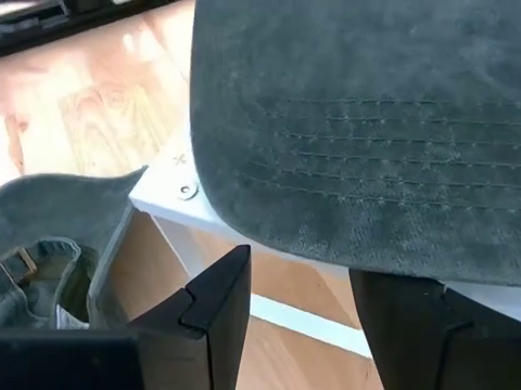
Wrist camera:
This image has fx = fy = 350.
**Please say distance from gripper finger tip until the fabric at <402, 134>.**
about 1.9 in

